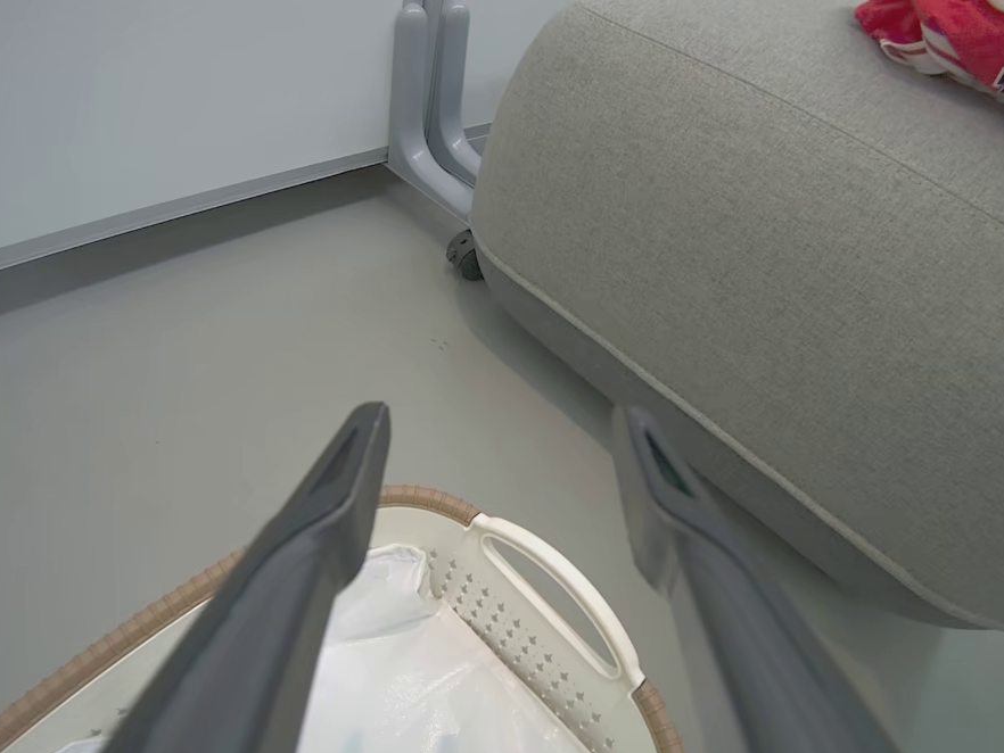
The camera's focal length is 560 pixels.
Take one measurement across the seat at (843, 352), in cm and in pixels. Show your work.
Real size ≈ 33.3 cm
Edge pixels: (779, 533), (940, 82)
Size in the image = sqrt((940 - 779)^2 + (533 - 82)^2) = 479 px
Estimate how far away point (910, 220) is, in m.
0.305
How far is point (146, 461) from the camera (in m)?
0.441
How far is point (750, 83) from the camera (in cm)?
34.4
